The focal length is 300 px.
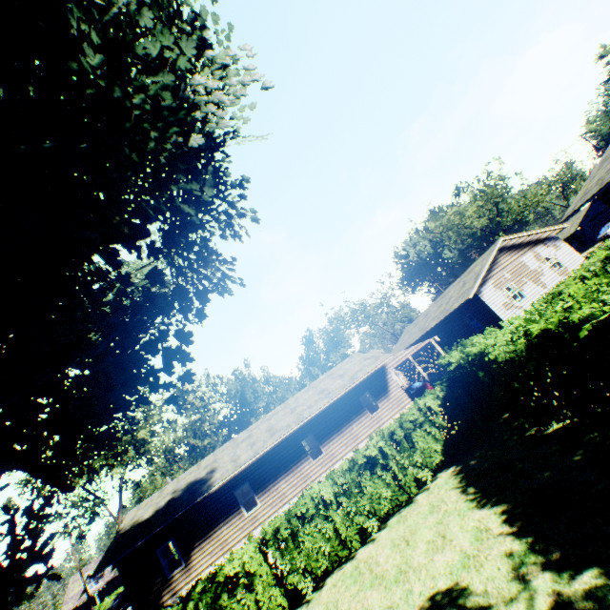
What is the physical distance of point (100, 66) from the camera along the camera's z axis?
16.3ft

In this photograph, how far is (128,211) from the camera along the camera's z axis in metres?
7.95

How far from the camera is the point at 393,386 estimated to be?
2234cm

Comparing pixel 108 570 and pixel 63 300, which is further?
pixel 108 570

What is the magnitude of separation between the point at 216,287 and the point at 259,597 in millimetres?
9495

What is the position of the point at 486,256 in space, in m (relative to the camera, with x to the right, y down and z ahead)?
(14.82, -3.93, 24.89)

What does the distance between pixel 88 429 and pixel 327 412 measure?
14.5 meters

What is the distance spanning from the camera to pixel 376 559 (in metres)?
8.60

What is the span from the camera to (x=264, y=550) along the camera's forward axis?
1006 centimetres

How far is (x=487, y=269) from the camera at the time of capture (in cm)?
2403

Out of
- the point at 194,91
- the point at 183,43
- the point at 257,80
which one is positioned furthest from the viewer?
the point at 194,91

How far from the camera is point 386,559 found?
27.1ft

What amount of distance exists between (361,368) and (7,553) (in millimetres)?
19673

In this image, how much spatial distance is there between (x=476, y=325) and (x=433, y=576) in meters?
31.1

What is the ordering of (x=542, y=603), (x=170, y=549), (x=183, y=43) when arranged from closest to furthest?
(x=542, y=603), (x=183, y=43), (x=170, y=549)

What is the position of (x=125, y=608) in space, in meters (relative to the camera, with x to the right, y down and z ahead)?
(-21.39, 36.14, 36.31)

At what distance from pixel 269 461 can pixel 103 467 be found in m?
10.9

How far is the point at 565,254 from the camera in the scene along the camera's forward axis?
2511 cm

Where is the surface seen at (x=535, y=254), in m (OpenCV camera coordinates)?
(18.84, -4.17, 24.97)

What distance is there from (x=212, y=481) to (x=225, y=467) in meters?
1.19

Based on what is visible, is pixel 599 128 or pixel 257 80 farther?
pixel 599 128

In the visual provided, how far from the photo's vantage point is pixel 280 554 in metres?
9.56

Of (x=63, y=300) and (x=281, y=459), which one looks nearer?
(x=63, y=300)
